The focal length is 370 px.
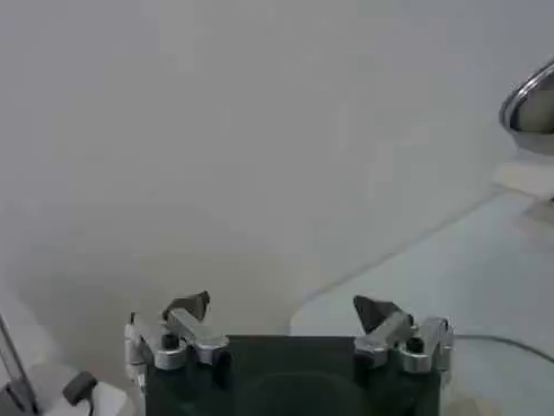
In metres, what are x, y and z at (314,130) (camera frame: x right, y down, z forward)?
(0.066, -0.137, 0.663)

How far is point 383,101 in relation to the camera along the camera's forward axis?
639 mm

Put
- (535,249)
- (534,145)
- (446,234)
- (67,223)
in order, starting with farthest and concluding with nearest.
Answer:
(67,223)
(446,234)
(535,249)
(534,145)

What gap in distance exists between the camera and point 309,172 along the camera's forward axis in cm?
69.1

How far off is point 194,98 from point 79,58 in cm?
20.8

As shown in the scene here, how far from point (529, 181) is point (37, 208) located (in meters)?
0.818

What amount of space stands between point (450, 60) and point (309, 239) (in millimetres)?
392

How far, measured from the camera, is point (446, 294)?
1.844 ft

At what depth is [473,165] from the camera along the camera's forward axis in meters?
0.671

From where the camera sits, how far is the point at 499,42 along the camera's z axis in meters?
0.596

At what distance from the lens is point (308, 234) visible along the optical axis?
738 mm

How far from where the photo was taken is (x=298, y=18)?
596 mm

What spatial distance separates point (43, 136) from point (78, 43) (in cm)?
18.9

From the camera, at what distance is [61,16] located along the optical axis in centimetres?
60.0

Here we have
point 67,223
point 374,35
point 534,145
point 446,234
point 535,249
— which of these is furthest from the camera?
point 67,223

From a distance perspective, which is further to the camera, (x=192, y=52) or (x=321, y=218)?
(x=321, y=218)

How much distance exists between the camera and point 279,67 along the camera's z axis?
0.626 meters

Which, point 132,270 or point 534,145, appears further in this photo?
point 132,270

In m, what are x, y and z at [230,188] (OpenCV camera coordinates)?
(-0.089, -0.038, 0.709)

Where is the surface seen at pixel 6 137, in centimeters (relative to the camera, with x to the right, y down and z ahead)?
(-51.6, -13.4, 68.6)

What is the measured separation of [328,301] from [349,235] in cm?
13.6

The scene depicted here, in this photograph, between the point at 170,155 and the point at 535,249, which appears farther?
the point at 170,155

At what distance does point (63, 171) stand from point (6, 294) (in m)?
0.353
